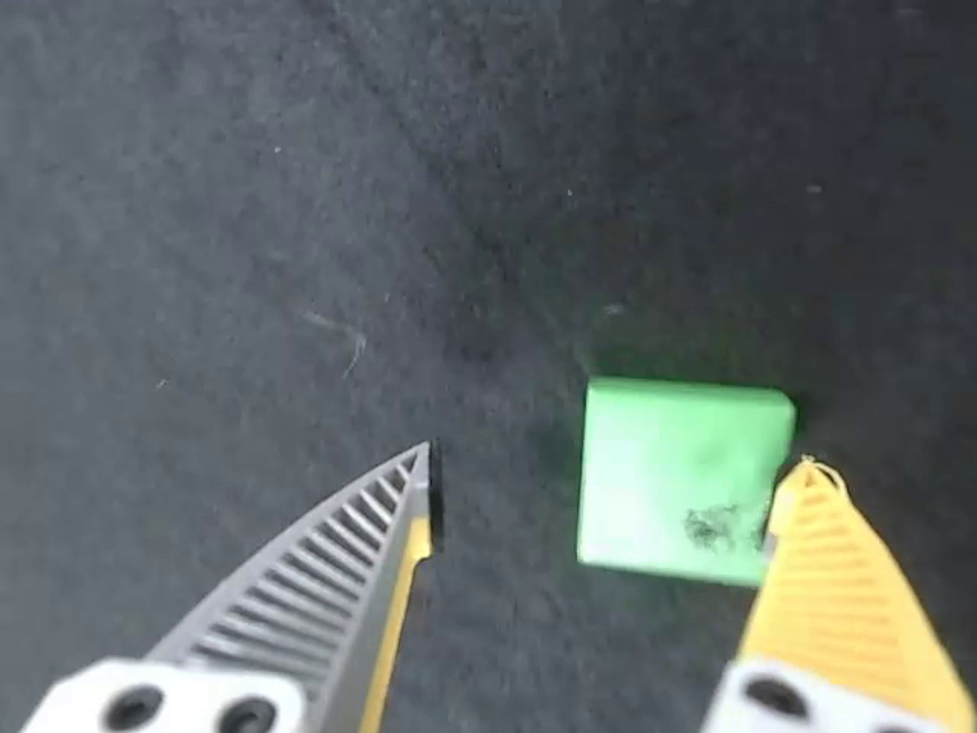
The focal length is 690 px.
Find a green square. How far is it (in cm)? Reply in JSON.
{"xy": [683, 458], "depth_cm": 12.6}
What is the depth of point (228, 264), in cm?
14.4
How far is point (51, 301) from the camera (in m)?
0.158
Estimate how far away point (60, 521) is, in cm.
18.0
